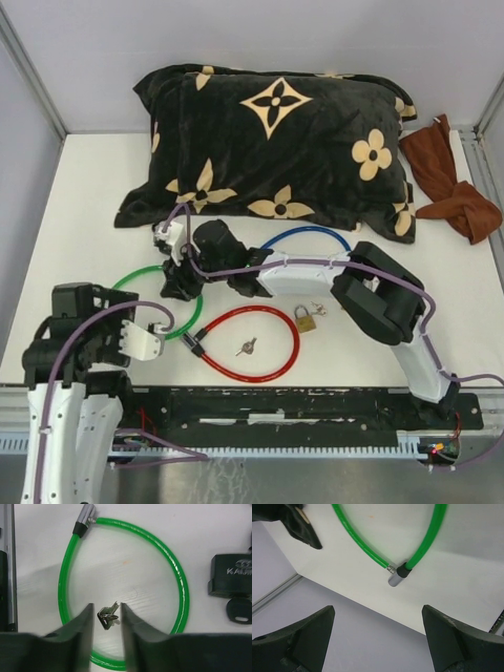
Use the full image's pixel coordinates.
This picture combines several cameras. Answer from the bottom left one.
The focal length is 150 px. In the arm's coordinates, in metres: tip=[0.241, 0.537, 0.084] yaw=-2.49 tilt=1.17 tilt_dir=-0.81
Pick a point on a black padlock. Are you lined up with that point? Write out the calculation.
Black padlock: pixel (233, 577)
Going straight down, the gripper lands at: (119, 613)
Gap right in the picture ~ 0.130 m
Gap up in the picture ~ 0.033 m
Picture right, in the arm's axes = (cos(yaw), sin(yaw)) = (cos(-2.49), sin(-2.49)) = (-0.795, -0.606)
Picture up, in the arm's axes = (-sin(yaw), cos(yaw)) = (0.606, -0.795)
Move = gap right * picture right + gap up * picture up = 0.130 * (-0.795, -0.606) + 0.033 * (0.606, -0.795) = (-0.083, -0.105) m
Goal = tip + move = (0.241, 0.537) + (-0.083, -0.105) = (0.158, 0.432) m
Distance to move = sqrt((-0.083)**2 + (-0.105)**2) = 0.134 m
Lined up (within 0.02 m)? 0.134 >= 0.02, so no
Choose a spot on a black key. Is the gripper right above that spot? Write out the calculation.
Black key: pixel (241, 611)
Going straight down, the gripper lands at: (119, 613)
Gap right in the picture ~ 0.135 m
Gap up in the picture ~ -0.004 m
Picture right, in the arm's axes = (cos(yaw), sin(yaw)) = (cos(-2.49), sin(-2.49)) = (-0.795, -0.606)
Picture up, in the arm's axes = (-sin(yaw), cos(yaw)) = (0.606, -0.795)
Move = gap right * picture right + gap up * picture up = 0.135 * (-0.795, -0.606) + (-0.004) * (0.606, -0.795) = (-0.110, -0.079) m
Goal = tip + move = (0.241, 0.537) + (-0.110, -0.079) = (0.131, 0.458) m
Distance to move = sqrt((-0.110)**2 + (-0.079)**2) = 0.135 m
Lined up (within 0.02 m)? 0.135 >= 0.02, so no
